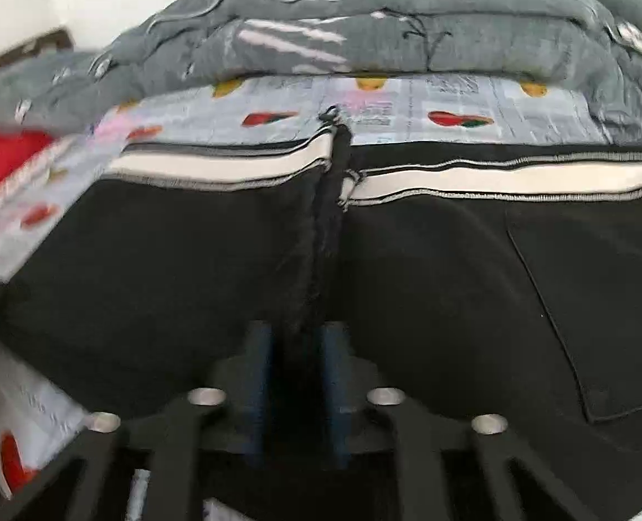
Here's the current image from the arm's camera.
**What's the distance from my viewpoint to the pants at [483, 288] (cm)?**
16.3

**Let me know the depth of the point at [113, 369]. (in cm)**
15.5

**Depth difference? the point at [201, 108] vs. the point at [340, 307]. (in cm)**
32.2

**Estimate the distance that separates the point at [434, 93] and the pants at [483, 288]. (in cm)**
35.6

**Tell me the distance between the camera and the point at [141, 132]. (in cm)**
49.2

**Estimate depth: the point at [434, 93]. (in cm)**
41.3

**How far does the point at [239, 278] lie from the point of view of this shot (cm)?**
19.4

